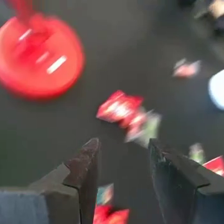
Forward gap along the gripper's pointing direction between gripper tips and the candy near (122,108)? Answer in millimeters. Around 280 millimeters
